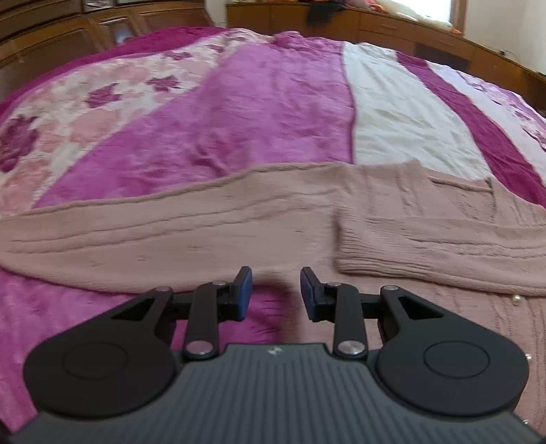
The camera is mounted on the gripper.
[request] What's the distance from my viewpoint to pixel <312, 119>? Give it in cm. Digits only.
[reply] 43.6
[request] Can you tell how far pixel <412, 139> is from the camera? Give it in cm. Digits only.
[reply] 40.0
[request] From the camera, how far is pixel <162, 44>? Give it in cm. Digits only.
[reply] 70.9
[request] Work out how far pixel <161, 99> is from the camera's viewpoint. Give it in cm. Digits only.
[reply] 48.3
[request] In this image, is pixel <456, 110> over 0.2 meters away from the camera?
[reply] Yes.
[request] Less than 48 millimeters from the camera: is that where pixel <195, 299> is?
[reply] No.
